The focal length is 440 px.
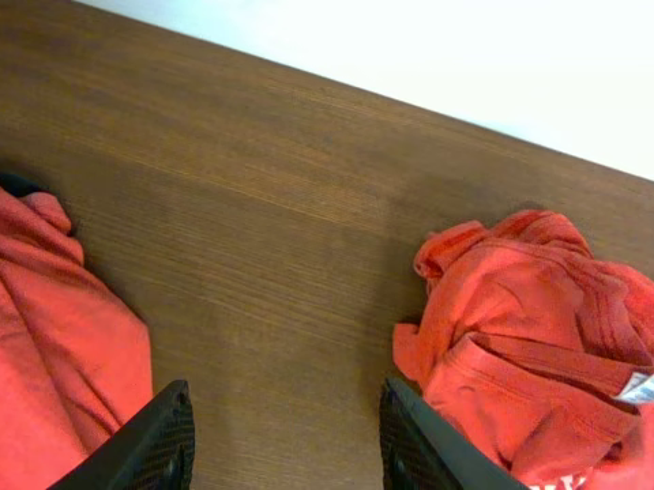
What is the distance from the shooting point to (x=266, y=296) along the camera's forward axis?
1.239ft

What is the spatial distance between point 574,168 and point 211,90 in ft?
1.24

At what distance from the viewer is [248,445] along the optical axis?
34.3 centimetres

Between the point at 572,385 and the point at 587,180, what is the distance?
0.25 metres

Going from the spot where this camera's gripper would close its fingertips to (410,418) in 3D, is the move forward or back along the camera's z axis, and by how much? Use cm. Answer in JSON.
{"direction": "back", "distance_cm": 2.0}

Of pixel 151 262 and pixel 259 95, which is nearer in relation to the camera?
pixel 151 262

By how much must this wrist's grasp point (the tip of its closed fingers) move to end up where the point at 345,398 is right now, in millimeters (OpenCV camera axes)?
(24, 93, 274)

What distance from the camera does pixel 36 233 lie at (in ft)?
1.01

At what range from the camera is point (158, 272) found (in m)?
0.36

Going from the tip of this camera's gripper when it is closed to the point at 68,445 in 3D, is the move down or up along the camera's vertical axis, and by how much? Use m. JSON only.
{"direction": "down", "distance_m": 0.081}

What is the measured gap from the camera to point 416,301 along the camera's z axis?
40.4 centimetres

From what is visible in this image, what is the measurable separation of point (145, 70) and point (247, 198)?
0.536ft

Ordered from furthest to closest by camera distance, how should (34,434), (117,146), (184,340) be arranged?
1. (117,146)
2. (184,340)
3. (34,434)

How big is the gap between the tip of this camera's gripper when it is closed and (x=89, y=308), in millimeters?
254

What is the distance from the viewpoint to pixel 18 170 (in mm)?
362

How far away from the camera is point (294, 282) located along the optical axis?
38.6cm

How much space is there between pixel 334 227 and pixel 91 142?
233mm

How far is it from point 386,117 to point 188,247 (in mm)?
233

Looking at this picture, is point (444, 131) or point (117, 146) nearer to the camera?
point (117, 146)

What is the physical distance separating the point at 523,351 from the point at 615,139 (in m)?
0.26

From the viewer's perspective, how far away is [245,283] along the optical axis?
14.83 inches

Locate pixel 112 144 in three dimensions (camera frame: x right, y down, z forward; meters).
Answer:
(-0.195, -0.091, 0.386)

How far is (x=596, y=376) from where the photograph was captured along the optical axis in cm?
31.8

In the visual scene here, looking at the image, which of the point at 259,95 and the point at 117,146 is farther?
the point at 259,95

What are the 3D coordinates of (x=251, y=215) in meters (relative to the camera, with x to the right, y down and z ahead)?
(-0.069, -0.026, 0.394)

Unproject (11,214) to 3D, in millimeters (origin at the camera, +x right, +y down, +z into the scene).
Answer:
(-230, -22, 303)

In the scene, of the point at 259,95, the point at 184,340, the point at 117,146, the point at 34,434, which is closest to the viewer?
the point at 34,434
